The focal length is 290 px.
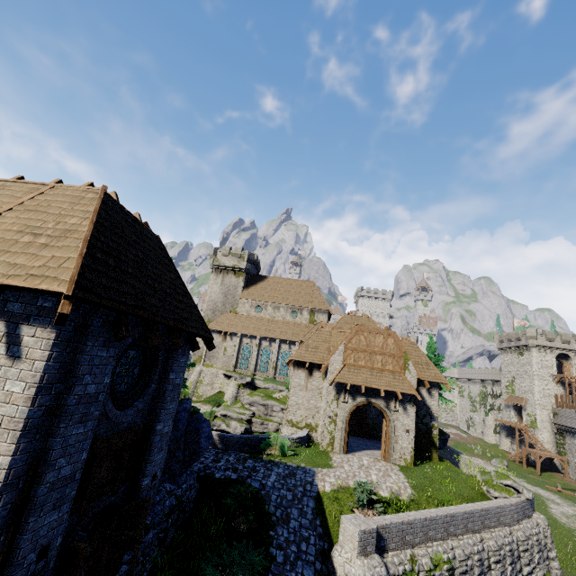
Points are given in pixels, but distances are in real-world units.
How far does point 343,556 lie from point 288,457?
7.28 meters

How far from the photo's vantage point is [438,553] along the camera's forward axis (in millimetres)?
12211

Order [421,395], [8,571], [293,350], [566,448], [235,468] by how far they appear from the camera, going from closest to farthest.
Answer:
[8,571] < [235,468] < [421,395] < [293,350] < [566,448]

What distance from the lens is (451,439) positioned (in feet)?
208

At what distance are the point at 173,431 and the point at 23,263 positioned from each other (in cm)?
879

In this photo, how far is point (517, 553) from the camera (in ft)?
48.3

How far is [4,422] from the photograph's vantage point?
15.6 ft

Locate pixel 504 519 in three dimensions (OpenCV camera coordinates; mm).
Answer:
(11608, 12429, 15445)

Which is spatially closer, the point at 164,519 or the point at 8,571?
the point at 8,571

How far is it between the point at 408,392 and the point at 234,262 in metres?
36.9

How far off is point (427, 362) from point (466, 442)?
54.4 meters

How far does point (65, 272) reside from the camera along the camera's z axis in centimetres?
511

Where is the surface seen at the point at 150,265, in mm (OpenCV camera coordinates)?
(-4125, -663, 8656)

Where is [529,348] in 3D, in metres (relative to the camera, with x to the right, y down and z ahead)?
(45.07, 11.33, 53.72)

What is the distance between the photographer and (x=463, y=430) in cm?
7525

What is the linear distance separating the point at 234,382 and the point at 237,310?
1425 centimetres

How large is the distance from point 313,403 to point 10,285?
2253 cm

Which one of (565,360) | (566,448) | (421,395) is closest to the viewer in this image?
(421,395)

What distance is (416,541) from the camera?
12133mm

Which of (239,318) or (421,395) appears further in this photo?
(239,318)

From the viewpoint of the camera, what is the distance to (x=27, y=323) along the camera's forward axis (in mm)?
5219

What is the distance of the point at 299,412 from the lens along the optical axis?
941 inches
